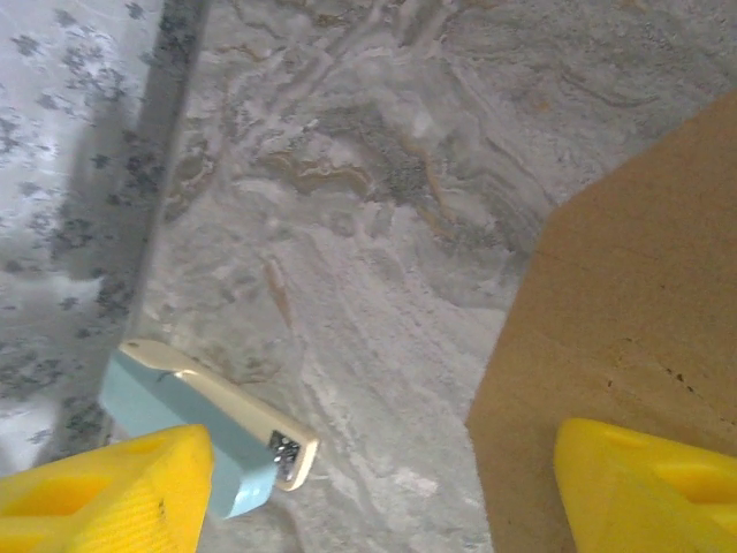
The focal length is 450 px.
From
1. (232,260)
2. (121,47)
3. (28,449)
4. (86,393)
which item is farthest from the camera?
(86,393)

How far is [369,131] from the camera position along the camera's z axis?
0.278 metres

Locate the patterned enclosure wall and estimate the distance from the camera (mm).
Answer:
[69, 173], 333 mm

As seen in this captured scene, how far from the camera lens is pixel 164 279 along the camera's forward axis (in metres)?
0.339

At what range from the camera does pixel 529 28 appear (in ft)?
0.801

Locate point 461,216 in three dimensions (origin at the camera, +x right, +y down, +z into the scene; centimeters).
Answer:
(4.9, -3.5, 25.7)

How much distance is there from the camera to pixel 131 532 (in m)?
0.065

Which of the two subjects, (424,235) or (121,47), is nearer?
(424,235)

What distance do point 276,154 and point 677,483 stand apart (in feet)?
0.930

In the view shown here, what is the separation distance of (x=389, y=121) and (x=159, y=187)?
0.735 ft

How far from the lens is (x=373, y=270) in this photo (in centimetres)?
27.6

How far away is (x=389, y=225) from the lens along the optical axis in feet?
0.895

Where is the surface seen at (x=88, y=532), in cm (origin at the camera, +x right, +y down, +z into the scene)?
(-3.6, 3.2, 5.6)

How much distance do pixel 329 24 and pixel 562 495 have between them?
0.294m

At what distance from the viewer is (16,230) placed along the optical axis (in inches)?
12.27

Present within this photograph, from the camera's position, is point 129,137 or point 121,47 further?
point 129,137

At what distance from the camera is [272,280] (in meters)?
0.303

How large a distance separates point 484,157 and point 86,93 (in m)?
0.289
